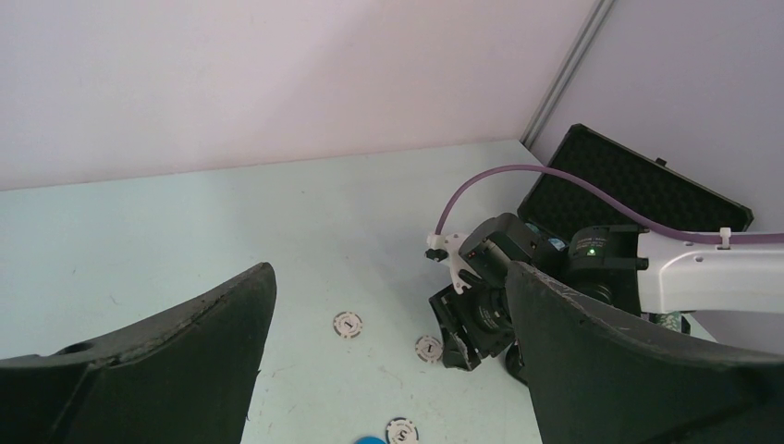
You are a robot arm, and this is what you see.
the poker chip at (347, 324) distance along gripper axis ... 6.5 inches
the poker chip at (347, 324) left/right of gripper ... left
